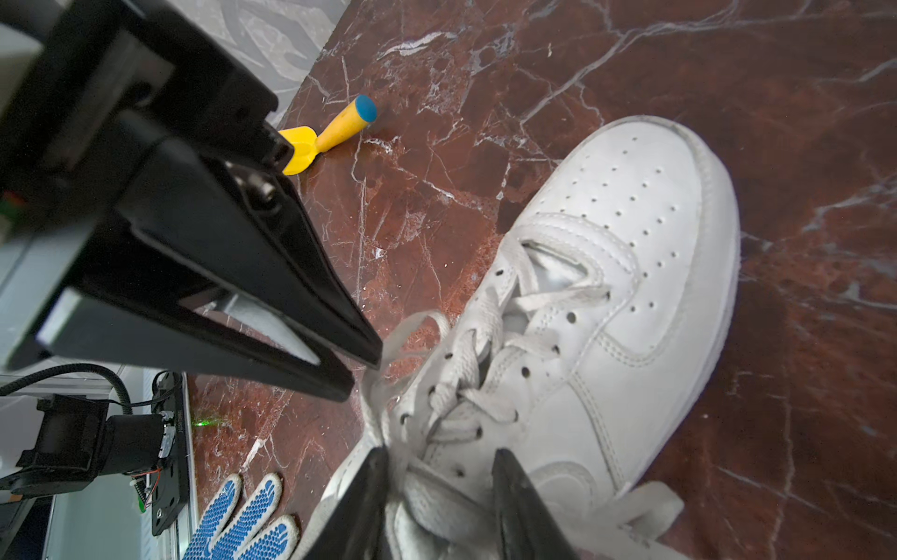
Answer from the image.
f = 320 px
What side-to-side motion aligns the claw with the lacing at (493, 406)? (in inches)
Roughly 0.8 in right.
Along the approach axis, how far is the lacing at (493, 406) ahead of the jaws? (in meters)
The lacing at (493, 406) is 0.014 m ahead.
